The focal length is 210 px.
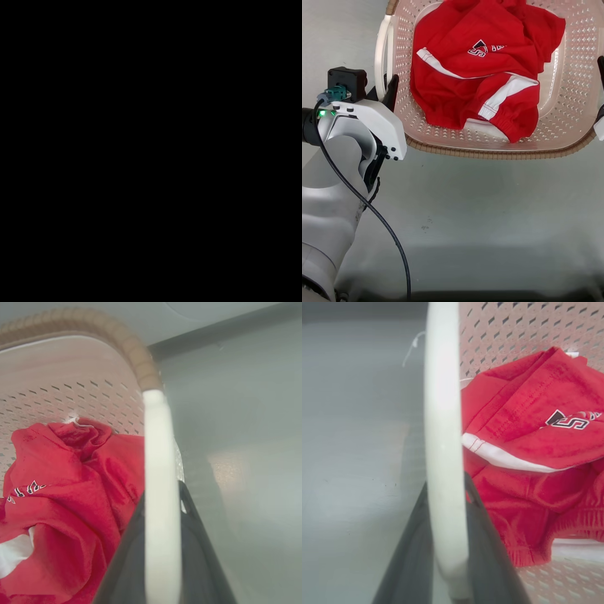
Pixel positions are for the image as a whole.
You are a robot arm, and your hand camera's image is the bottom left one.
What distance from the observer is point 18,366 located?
0.150 metres

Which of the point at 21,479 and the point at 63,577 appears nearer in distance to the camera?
the point at 63,577

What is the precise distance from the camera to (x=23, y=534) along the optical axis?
0.153 m

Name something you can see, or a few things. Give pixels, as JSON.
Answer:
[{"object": "white bar", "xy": [157, 440]}]

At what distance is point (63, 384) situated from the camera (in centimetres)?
16.8

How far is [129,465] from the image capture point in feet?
0.605

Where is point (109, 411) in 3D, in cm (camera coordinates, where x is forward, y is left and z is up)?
(18.9, 3.7, 3.6)

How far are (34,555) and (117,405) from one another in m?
0.128

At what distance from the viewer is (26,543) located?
0.145 metres

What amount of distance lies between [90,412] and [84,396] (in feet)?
0.062

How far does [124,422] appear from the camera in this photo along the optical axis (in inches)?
7.68

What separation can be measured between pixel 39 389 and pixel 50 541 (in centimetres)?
12.0

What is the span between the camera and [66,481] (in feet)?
0.577

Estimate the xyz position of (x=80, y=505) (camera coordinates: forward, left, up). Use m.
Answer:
(0.171, 0.059, -0.044)

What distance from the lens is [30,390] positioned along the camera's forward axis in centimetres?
17.5

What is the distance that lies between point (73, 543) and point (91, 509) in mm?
29

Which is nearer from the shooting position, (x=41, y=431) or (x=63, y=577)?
(x=63, y=577)
